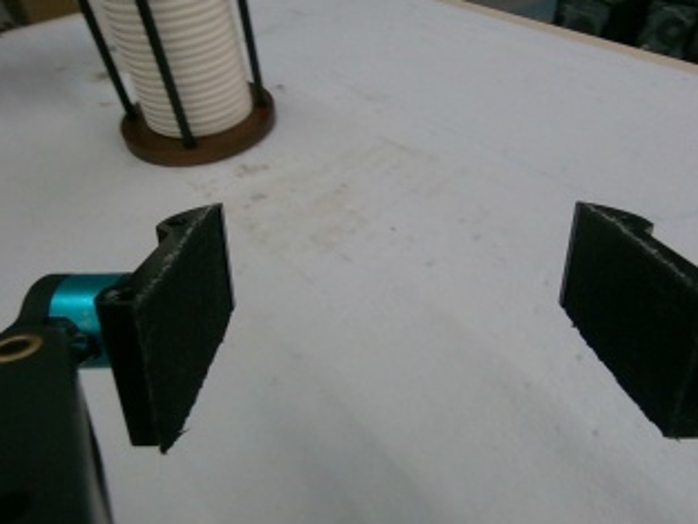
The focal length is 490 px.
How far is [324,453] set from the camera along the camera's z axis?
0.176 m

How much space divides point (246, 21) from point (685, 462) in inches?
12.60

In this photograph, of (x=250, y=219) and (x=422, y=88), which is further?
(x=422, y=88)

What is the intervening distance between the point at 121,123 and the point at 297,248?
0.179 metres

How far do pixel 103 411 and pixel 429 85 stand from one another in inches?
12.43

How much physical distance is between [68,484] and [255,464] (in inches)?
5.39

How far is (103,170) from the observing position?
31.5cm

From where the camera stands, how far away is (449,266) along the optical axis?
0.239 meters

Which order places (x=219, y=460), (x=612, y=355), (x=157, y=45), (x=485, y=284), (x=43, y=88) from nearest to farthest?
(x=612, y=355), (x=219, y=460), (x=485, y=284), (x=157, y=45), (x=43, y=88)

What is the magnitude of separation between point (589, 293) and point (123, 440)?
0.560ft

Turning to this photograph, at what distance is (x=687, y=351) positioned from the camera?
0.075 metres

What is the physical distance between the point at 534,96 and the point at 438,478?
29.7cm

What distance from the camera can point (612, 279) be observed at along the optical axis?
9.5 cm

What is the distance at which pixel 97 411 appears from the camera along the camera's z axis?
19.3 centimetres

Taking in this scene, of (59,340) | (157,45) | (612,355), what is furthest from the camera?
(157,45)

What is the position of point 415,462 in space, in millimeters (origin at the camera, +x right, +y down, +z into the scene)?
(24, 71, 171)

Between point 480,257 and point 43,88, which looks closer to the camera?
point 480,257

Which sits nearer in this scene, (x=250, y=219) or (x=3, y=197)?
(x=250, y=219)

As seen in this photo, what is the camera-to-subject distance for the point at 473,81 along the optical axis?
0.382m

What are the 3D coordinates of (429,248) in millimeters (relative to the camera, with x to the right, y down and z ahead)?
(41, -7, 248)

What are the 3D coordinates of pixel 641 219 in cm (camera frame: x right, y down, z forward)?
(6.0, -0.9, 9.8)

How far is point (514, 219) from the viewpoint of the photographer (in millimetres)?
261

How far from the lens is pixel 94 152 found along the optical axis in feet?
1.087
